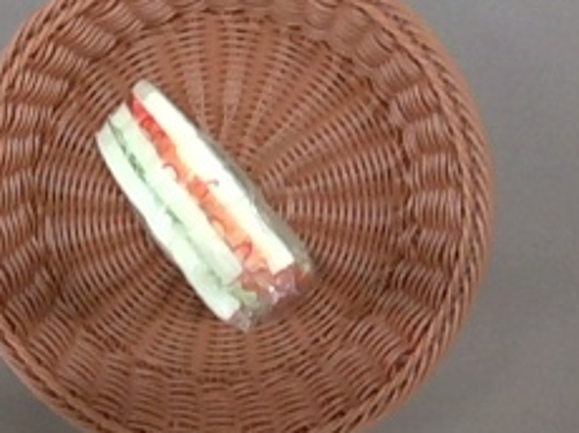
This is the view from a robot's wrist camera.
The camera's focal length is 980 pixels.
Choose which is wider in reality, the sandwich or the basket near [46, 275].
Answer:
The basket.
Move the sandwich, not the camera: which way, horizontally, gets it centred in the image?
Answer:
Right.
relative to the basket near [46, 275], is the sandwich left or right in the picture?
Answer:
Right.
I need the image direction: is the basket near [46, 275] up or down from the sandwich in this shot?
Answer:
Down.
